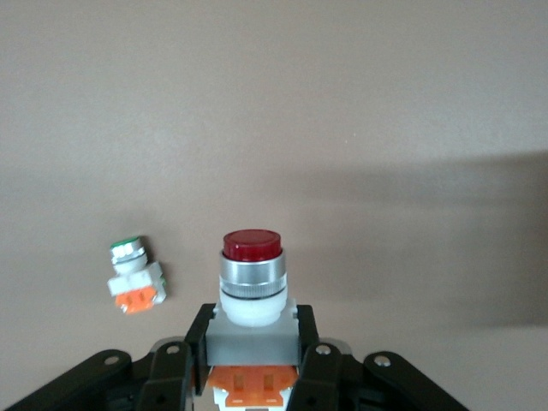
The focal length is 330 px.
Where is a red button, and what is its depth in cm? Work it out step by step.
Pixel: (246, 246)
Endpoints: (224, 245), (280, 245)
Size in the image = 280 − 224 = 56 px
True size ≈ 2.2 cm
Depth = focal length × true size / size in the image = 330 × 2.2 / 56 = 13.0 cm
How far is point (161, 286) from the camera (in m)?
0.306
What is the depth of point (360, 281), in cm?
32.2
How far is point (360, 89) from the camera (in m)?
0.296
